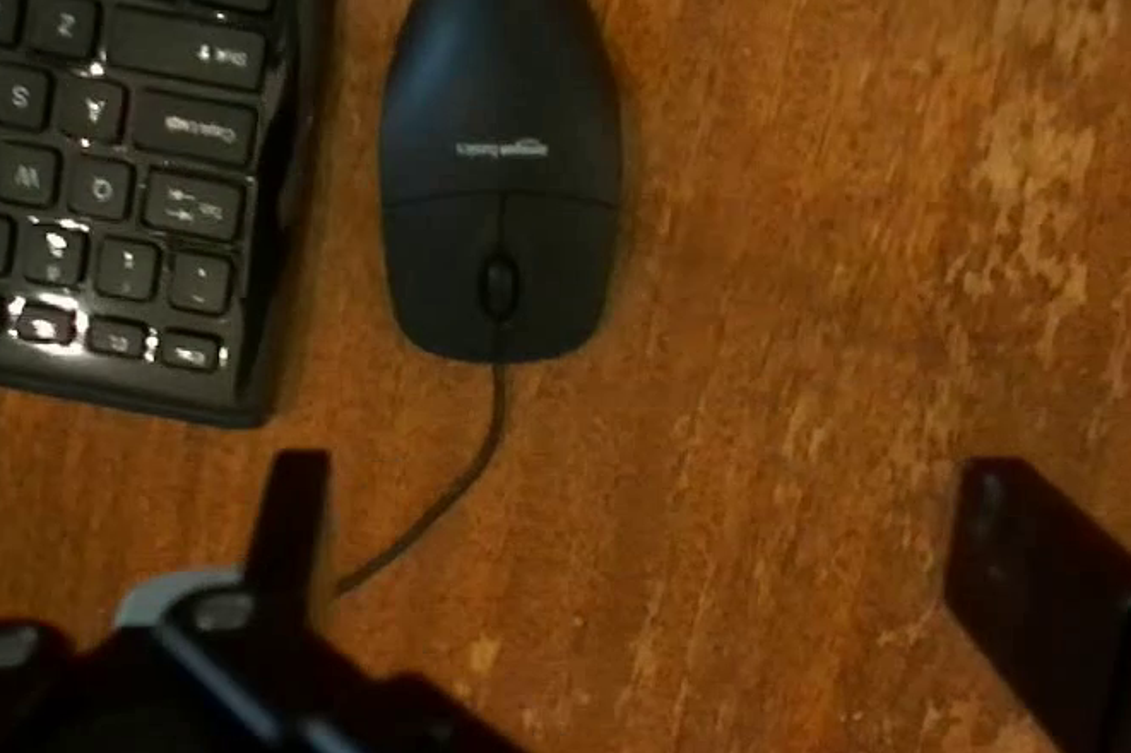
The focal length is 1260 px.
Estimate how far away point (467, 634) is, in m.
0.366
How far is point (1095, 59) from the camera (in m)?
0.322
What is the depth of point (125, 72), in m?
0.314
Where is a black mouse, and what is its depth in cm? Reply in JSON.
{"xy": [498, 112], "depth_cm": 29.9}
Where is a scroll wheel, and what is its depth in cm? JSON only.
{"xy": [498, 278], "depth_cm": 31.3}
